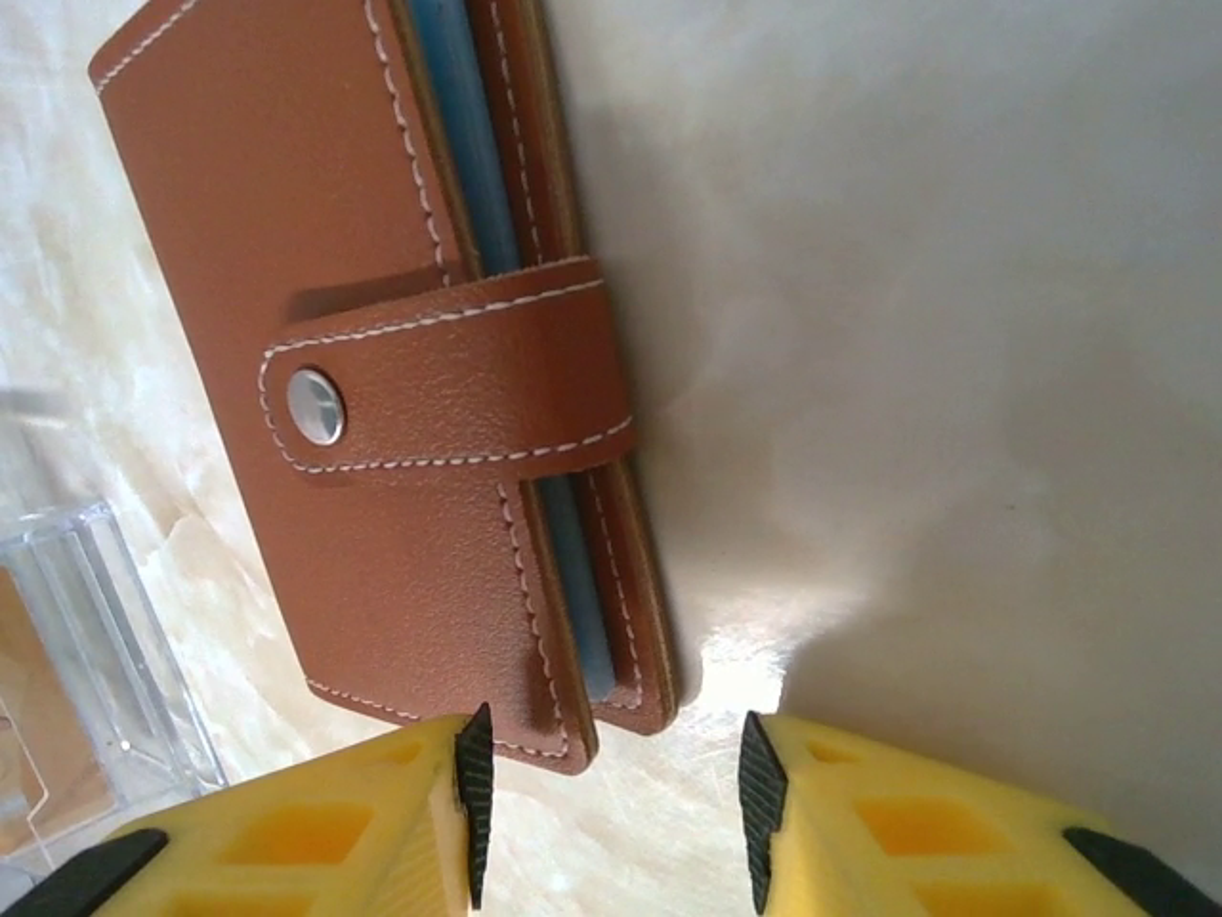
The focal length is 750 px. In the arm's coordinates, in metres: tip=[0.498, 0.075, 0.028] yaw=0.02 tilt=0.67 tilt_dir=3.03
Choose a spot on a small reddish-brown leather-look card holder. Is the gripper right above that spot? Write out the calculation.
Small reddish-brown leather-look card holder: pixel (396, 390)
Spot straight below the gripper: (658, 712)
Offset right in the image ≈ -0.028 m
Offset up in the image ≈ 0.044 m
Image right, in the arm's axes = (cos(yaw), sin(yaw)) = (cos(0.02), sin(0.02)) = (1.000, 0.020)
Image up, in the arm's axes = (-sin(yaw), cos(yaw)) = (-0.020, 1.000)
Move = offset right · image right + offset up · image up = -0.028 · (1.000, 0.020) + 0.044 · (-0.020, 1.000) = (-0.029, 0.043) m
Goal = tip + move = (0.498, 0.075) + (-0.029, 0.043) = (0.469, 0.118) m
Length of the move = √((-0.029)² + 0.043²) = 0.052 m
Lined up (within 0.02 m)? 0.052 ≥ 0.02, so no
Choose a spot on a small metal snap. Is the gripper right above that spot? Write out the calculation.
Small metal snap: pixel (316, 405)
Spot straight below the gripper: (658, 712)
Offset right in the image ≈ -0.043 m
Offset up in the image ≈ 0.039 m
Image right, in the arm's axes = (cos(yaw), sin(yaw)) = (cos(0.02), sin(0.02)) = (1.000, 0.020)
Image up, in the arm's axes = (-sin(yaw), cos(yaw)) = (-0.020, 1.000)
Move = offset right · image right + offset up · image up = -0.043 · (1.000, 0.020) + 0.039 · (-0.020, 1.000) = (-0.044, 0.038) m
Goal = tip + move = (0.498, 0.075) + (-0.044, 0.038) = (0.454, 0.113) m
Length of the move = √((-0.044)² + 0.038²) = 0.058 m
Lined up (within 0.02 m)? 0.058 ≥ 0.02, so no
